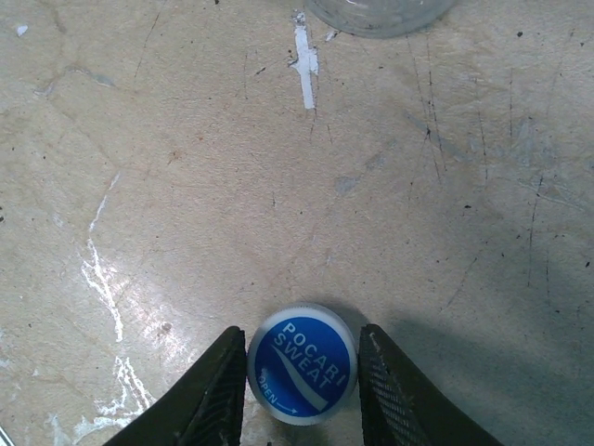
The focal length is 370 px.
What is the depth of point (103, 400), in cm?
10.9
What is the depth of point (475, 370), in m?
0.102
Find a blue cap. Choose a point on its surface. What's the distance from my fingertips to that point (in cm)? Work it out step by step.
Where the fingertips would meet: at (302, 345), depth ≈ 9.6 cm
Blue cap: at (302, 355), depth ≈ 9.1 cm
Ahead = object depth - fingertip depth = 9.1 - 9.6 = -0.5 cm
Right of the fingertips ≈ 0.0 cm
Down from the fingertips ≈ 0.1 cm
Total distance = sqrt(ahead^2 + right^2 + down^2) = sqrt((-0.5)^2 + 0.0^2 + 0.1^2) = 0.5 cm
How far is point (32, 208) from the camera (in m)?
0.123
